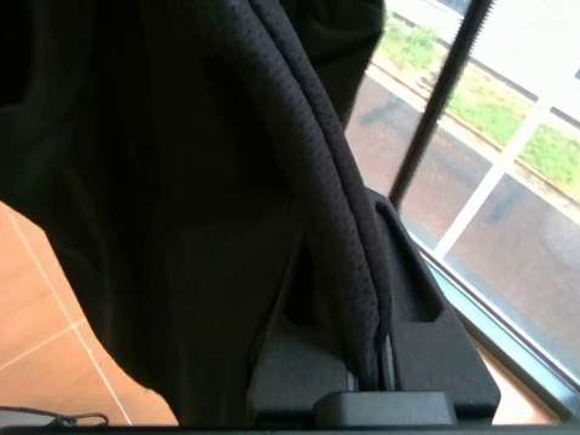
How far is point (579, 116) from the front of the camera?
0.84 m

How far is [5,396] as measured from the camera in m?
1.01

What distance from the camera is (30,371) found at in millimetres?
1053

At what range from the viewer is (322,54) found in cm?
61.3

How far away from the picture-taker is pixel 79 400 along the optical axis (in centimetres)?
103.4

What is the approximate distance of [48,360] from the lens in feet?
3.54

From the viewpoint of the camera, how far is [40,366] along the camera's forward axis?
3.495ft

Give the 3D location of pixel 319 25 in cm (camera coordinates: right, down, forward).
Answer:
(4.7, -29.0, 59.4)

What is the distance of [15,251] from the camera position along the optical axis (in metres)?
1.22

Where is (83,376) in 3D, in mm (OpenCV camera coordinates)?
(-538, 419, 1066)

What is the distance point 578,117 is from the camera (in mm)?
845

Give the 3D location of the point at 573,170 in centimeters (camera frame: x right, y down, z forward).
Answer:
(70.3, -11.5, 91.3)
